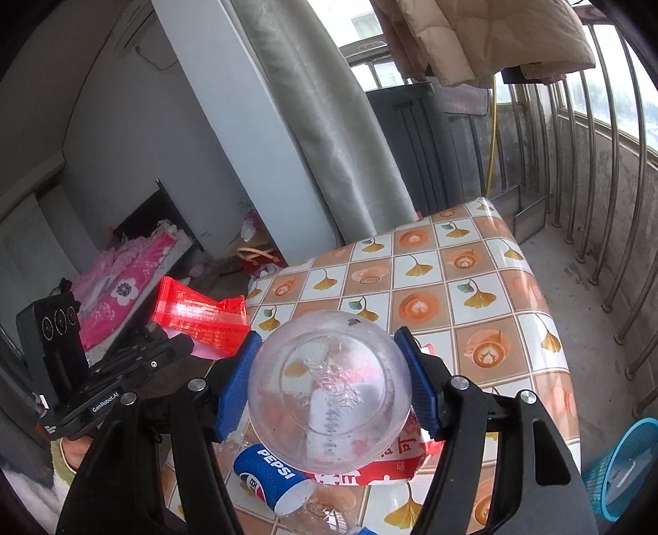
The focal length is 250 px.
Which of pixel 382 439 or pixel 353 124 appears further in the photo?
pixel 353 124

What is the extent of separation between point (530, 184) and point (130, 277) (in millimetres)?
2947

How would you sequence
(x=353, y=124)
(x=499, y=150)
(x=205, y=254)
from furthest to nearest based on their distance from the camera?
(x=205, y=254) > (x=499, y=150) > (x=353, y=124)

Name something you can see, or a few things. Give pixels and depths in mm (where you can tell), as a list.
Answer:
- clear plastic bowl (329, 395)
- blue basket (629, 469)
- grey curtain (329, 124): 735 mm
- crushed Pepsi bottle (272, 482): 186 mm
- table (452, 264): 426 mm

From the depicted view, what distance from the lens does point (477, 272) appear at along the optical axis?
38.2 centimetres

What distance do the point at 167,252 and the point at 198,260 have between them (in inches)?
16.11

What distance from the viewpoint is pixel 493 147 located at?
0.904 metres

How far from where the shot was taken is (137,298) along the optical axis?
5.132ft

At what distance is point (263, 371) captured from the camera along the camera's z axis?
0.088m

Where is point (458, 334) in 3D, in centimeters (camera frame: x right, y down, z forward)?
(18.2, 8.8, 31.4)

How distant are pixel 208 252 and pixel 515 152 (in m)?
2.644

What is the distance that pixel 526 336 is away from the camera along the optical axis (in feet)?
0.828

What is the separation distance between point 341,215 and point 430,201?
353 mm

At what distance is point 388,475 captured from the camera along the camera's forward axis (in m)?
0.204

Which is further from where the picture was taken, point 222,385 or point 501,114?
point 501,114

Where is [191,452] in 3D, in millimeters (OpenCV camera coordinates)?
(-36, 47, 46)

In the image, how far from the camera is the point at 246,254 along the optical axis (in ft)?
4.212

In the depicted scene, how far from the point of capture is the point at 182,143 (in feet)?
5.106
